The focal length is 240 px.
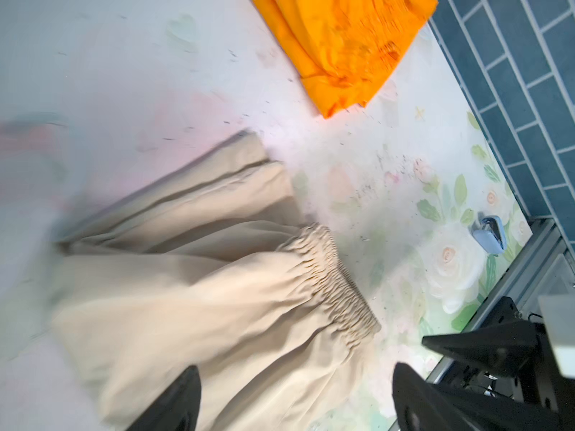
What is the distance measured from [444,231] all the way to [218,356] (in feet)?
1.257

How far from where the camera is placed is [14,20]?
25.6cm

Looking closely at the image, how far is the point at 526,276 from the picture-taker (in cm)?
43.8

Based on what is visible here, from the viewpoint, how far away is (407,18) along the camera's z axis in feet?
1.186

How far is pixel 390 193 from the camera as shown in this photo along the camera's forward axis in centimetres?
36.9

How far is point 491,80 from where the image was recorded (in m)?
0.469

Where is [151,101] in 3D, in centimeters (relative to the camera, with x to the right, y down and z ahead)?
(-15.0, -11.7, 28.3)

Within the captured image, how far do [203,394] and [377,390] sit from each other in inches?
9.48

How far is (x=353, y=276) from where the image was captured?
0.333 metres

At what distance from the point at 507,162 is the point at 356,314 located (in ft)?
1.633

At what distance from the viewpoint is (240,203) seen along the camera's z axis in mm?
296

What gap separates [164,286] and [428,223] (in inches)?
15.06

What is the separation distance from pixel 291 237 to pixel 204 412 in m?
0.182

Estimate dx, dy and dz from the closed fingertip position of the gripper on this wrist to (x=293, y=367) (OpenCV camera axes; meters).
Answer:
(0.004, 0.096, 0.160)

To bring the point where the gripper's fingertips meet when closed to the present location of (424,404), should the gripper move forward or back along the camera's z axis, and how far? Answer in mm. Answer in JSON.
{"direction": "back", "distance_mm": 25}

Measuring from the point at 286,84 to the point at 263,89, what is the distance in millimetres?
34

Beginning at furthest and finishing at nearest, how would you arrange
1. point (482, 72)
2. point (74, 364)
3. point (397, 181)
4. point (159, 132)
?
point (482, 72)
point (397, 181)
point (159, 132)
point (74, 364)

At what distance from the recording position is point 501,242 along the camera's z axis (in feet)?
1.323

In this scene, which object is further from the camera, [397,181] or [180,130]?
[397,181]

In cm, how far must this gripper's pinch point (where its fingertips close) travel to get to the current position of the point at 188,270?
16.7

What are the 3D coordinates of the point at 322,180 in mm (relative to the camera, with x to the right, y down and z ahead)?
(49, -43, 336)

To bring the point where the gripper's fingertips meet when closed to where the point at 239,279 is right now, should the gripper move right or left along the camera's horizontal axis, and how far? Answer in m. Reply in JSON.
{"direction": "left", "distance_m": 0.048}

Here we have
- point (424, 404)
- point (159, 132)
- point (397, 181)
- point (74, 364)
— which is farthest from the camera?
point (397, 181)

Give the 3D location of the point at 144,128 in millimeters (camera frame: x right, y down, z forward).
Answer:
(-155, -87, 277)

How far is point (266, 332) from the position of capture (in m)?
0.253

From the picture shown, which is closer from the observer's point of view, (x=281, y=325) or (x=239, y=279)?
(x=239, y=279)

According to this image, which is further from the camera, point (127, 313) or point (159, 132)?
point (159, 132)
